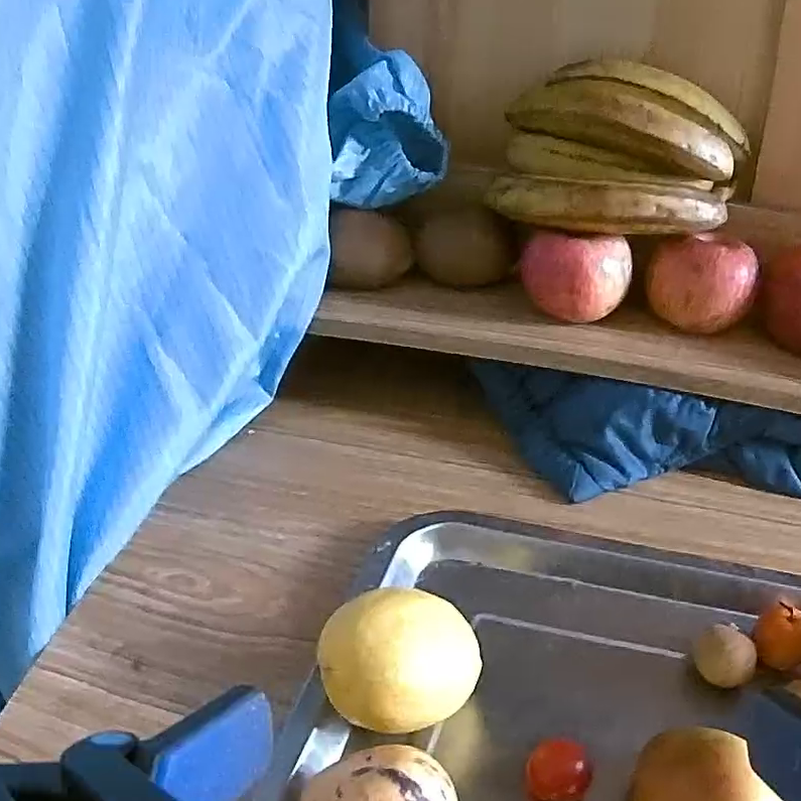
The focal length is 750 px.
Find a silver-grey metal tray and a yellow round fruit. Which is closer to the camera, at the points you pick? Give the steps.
Silver-grey metal tray: pixel (583, 625), depth ≈ 33.1 cm
Yellow round fruit: pixel (399, 652), depth ≈ 24.8 cm
Comparison: 24.8 < 33.1
Closer: yellow round fruit
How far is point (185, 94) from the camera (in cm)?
30.7
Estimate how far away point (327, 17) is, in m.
0.36
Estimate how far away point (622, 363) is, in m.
0.39
